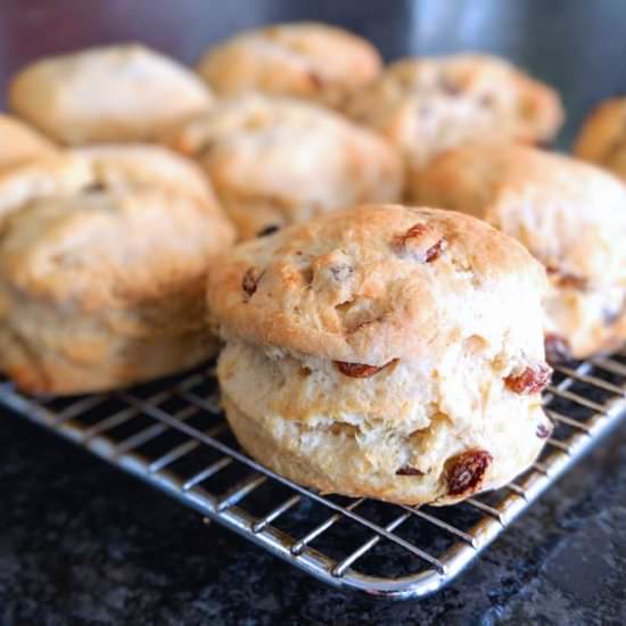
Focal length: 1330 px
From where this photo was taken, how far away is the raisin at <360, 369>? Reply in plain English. About 25.7 cm.
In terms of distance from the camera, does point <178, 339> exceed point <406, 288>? Yes.
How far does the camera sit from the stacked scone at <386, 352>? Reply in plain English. The camera is 25.5 cm from the stacked scone at <386, 352>.
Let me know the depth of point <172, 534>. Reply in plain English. The camera is 28.5 cm from point <172, 534>.
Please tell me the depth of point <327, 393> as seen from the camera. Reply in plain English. About 26.2 cm from the camera.
